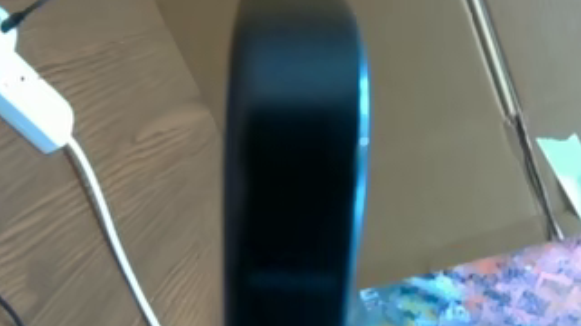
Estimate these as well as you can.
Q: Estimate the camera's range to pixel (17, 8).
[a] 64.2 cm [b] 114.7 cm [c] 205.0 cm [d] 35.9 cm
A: a
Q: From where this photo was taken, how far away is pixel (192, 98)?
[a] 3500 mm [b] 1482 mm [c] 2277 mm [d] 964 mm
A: d
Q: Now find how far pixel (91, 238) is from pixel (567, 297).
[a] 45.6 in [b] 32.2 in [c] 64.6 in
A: b
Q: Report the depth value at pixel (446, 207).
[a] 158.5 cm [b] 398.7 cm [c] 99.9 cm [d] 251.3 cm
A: c
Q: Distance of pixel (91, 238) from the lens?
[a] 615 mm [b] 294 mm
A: a
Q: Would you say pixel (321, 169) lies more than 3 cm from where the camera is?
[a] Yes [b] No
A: a
